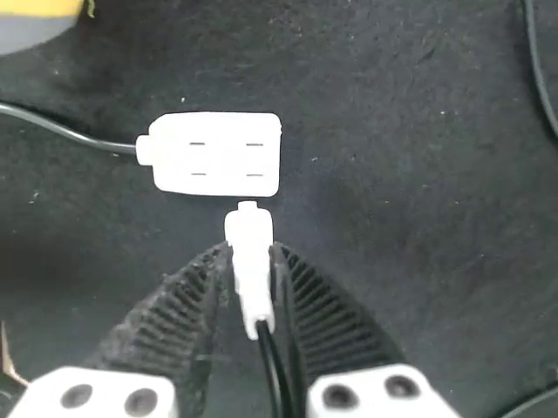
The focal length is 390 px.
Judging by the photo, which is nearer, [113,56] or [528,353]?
[113,56]

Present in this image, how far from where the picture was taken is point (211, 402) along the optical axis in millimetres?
215

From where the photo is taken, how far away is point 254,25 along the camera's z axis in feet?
0.477

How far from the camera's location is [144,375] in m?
0.078

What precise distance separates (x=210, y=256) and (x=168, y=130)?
0.052 metres

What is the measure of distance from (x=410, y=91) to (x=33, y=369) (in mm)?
234

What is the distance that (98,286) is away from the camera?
0.192m

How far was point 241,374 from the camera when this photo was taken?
0.208m

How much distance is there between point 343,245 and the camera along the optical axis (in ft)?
0.582

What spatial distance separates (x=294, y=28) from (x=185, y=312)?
10.7 cm

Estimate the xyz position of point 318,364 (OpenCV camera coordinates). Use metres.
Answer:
(0.009, 0.034, 0.083)

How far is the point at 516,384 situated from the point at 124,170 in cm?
21.9

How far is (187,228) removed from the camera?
17.7 centimetres

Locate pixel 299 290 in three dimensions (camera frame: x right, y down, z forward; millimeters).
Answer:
(7, 24, 107)

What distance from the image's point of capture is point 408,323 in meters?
0.192

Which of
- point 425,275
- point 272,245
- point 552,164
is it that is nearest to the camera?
point 272,245

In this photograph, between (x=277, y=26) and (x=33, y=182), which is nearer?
(x=277, y=26)

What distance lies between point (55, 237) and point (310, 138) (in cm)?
12.5

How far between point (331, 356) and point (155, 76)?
12.2 centimetres

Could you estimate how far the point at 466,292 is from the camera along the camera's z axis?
0.184 meters

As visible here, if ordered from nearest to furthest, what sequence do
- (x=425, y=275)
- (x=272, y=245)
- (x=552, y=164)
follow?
(x=272, y=245) < (x=552, y=164) < (x=425, y=275)

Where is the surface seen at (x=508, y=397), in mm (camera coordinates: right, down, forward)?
(122, 101, 205)
